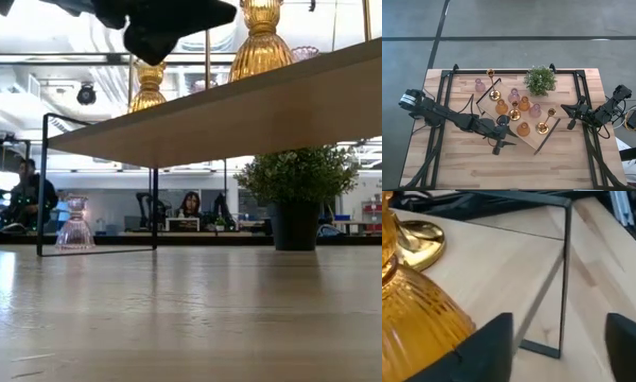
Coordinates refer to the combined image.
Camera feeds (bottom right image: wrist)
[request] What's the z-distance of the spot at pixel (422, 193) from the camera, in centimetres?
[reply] Roughly 54.9 cm.
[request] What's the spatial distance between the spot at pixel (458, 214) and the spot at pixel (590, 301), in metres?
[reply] Approximately 0.279 m.
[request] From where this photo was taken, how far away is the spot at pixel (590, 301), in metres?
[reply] It's 0.367 m away.
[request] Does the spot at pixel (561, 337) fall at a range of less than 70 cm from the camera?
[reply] Yes.
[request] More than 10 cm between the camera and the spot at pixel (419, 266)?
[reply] Yes.
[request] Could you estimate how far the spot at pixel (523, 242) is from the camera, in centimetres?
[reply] 22.1 cm or so.
